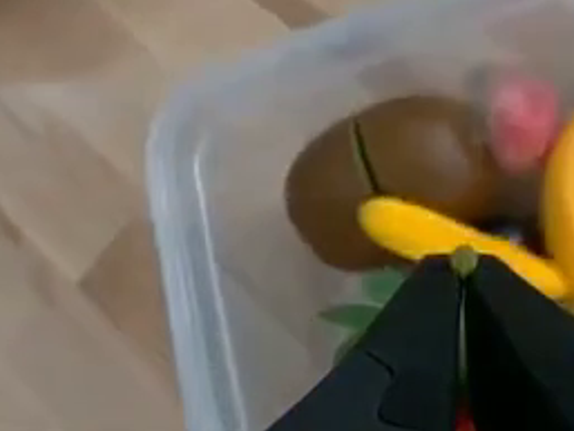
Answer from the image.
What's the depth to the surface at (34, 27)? 13.6 inches
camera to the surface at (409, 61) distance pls 10.9 inches
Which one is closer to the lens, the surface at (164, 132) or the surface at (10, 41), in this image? the surface at (164, 132)
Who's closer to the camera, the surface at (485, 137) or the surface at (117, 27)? the surface at (485, 137)
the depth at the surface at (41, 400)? 11.9 inches
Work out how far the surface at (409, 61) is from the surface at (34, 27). 6.9 inches
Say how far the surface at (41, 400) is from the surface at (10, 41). 6.3 inches
